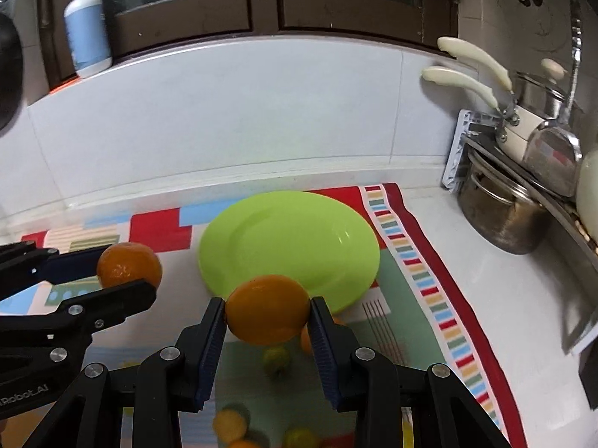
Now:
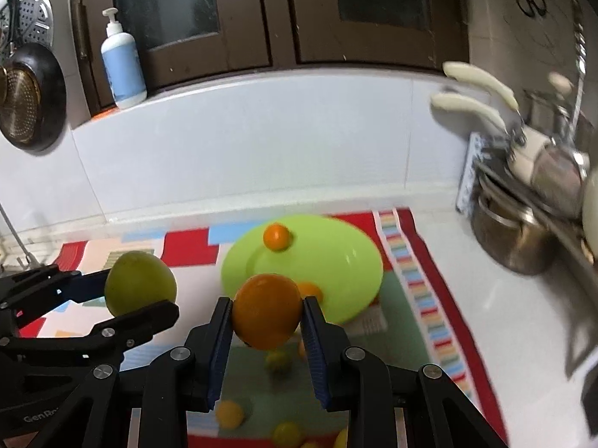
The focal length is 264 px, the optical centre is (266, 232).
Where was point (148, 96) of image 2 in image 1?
[113, 63]
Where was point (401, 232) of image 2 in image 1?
[390, 208]
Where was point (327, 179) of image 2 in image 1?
[310, 152]
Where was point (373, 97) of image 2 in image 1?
[362, 66]
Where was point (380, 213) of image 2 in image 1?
[366, 188]
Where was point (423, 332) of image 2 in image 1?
[426, 313]
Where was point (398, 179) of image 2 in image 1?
[383, 153]
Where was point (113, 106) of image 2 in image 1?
[74, 77]
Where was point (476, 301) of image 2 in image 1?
[473, 278]
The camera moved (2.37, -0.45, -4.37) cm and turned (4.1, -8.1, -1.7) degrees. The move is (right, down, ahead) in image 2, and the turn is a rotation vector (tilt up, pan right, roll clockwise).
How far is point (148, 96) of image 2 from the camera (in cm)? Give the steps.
Same point in image 1: (113, 63)
Lens distortion: too large to triangulate
Estimated depth ~ 38.6 cm
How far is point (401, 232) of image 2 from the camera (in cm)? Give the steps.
Same point in image 1: (390, 208)
Lens distortion: too large to triangulate
Estimated depth ~ 39.9 cm
